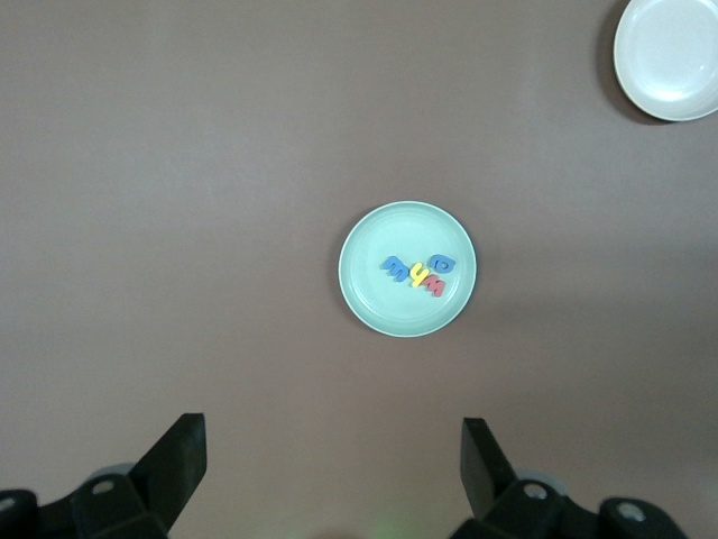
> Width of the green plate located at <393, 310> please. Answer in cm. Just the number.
20.1
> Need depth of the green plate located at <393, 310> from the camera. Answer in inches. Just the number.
26.1
